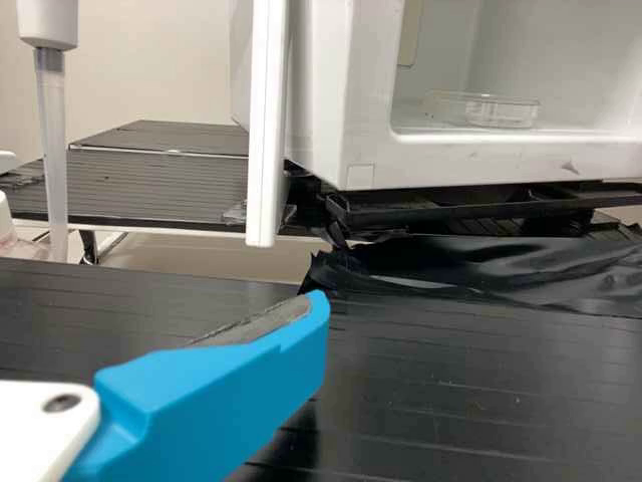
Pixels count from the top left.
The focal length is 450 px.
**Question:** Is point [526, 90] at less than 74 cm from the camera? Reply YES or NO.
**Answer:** YES

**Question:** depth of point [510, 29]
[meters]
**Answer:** 0.499 m

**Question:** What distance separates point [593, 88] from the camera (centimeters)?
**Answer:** 41.5 cm

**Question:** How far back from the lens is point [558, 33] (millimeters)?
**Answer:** 444 mm

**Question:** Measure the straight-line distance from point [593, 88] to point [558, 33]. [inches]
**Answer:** 2.8 in

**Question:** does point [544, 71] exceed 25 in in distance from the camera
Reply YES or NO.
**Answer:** NO

